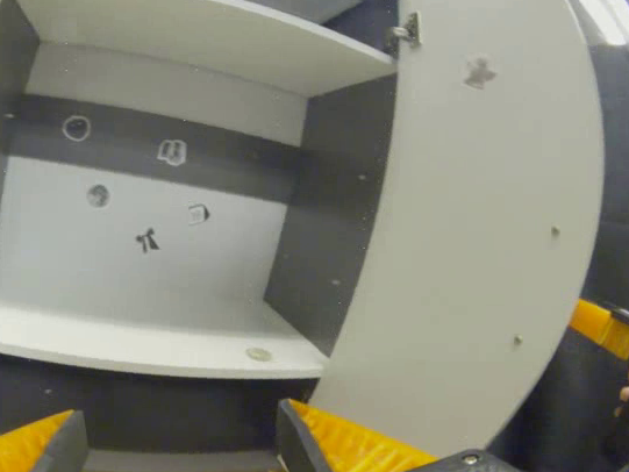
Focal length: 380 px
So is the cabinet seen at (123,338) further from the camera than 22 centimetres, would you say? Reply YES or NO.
YES

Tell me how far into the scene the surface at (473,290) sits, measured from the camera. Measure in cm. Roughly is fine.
33

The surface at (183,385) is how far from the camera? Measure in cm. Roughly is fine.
62

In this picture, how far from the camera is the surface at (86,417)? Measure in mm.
425

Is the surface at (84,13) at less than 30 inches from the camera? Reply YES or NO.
YES

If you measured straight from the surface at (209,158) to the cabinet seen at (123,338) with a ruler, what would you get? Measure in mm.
376

